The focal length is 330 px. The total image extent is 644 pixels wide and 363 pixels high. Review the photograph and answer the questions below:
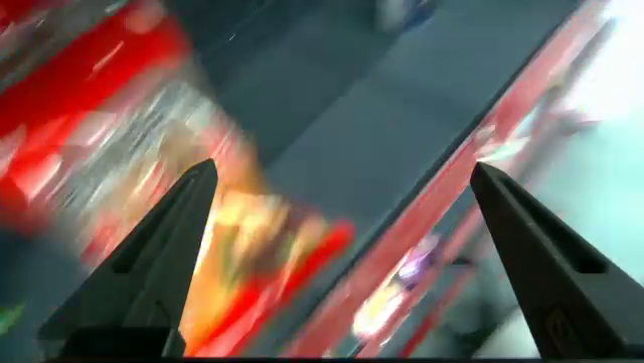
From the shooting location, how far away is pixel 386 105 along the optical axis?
0.356 metres

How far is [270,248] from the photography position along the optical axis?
0.241 meters

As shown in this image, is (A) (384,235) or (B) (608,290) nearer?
(B) (608,290)

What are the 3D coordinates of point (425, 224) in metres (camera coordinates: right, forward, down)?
(0.091, 0.294, 0.031)

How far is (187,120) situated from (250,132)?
0.133 meters

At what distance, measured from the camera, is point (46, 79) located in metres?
0.236

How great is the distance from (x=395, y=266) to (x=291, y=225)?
0.325ft

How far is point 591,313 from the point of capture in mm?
71

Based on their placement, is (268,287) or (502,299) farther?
(502,299)

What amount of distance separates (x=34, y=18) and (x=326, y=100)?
0.256 m

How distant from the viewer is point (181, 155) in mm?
237

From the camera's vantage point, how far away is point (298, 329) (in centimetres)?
25.8

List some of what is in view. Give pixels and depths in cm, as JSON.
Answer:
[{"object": "blurred bag", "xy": [231, 232], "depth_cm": 23.1}]

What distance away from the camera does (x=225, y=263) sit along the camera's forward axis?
23.0 cm

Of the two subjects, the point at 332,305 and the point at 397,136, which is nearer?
the point at 332,305

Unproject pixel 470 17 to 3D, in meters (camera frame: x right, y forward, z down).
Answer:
(0.180, 0.401, -0.209)

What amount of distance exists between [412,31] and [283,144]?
8.60 inches

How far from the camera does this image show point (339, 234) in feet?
0.929
